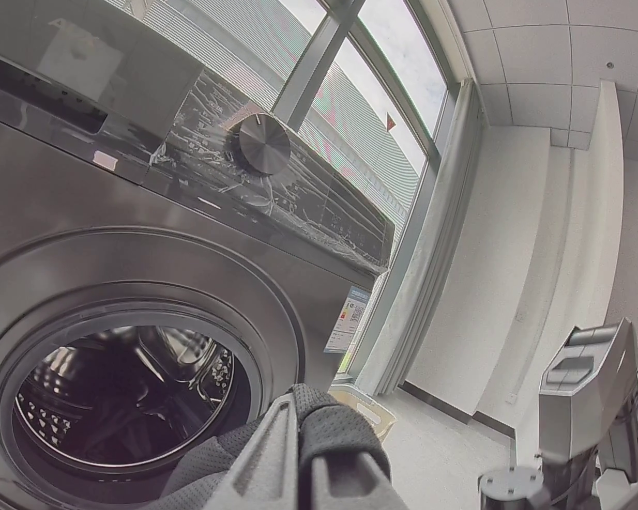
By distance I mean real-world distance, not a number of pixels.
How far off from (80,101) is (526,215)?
2.833 metres

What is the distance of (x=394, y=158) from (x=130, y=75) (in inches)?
74.82

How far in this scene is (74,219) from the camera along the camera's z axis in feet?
0.499

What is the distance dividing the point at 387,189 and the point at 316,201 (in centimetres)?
168.9

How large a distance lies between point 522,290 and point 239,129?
2563 millimetres

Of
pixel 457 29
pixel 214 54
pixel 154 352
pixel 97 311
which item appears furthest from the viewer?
pixel 457 29

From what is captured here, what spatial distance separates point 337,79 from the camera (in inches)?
49.79

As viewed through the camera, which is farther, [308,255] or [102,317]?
[308,255]

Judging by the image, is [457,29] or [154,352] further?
[457,29]

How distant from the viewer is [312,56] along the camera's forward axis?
3.488 feet

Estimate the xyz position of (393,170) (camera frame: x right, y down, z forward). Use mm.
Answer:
(543, -610, 1866)

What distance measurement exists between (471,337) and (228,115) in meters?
2.513

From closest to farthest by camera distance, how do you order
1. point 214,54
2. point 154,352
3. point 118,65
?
point 118,65 < point 154,352 < point 214,54

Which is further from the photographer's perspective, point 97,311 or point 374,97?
point 374,97

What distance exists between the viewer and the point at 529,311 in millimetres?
2036

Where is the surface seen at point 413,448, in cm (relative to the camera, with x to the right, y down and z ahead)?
(55.6, 109.7, 128.7)

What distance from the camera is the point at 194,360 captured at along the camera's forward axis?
22.94 inches

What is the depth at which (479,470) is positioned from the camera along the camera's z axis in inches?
46.18

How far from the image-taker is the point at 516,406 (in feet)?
6.161

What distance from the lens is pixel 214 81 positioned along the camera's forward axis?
0.658ft

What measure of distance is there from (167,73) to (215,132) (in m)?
0.064

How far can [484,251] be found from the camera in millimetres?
2233

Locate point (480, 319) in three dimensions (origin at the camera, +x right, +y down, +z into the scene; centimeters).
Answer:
(140.5, 55.3, 212.2)
